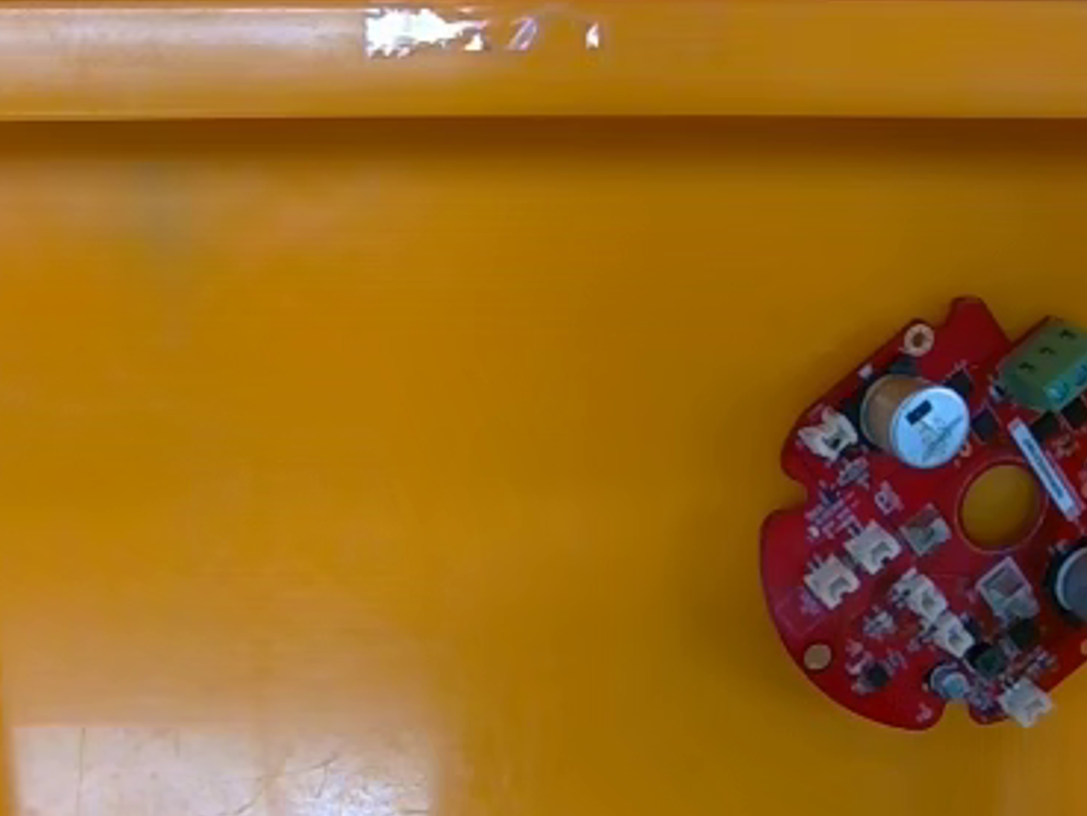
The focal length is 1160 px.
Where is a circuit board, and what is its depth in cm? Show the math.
Position in the image: (882, 587)
Opposite edges: (891, 726), (1022, 335)
Size in pixels = sqrt((1022 - 891)**2 + (726 - 335)**2) = 412 px
True size ~ 8.8 cm
Distance from the camera = focal length * true size / size in pixels = 1160 * 8.8 / 412 = 24.8 cm
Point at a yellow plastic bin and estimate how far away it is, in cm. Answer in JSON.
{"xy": [301, 384], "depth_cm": 23.7}
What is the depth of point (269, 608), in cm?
25.7
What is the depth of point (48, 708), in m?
0.27
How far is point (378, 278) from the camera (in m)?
0.23
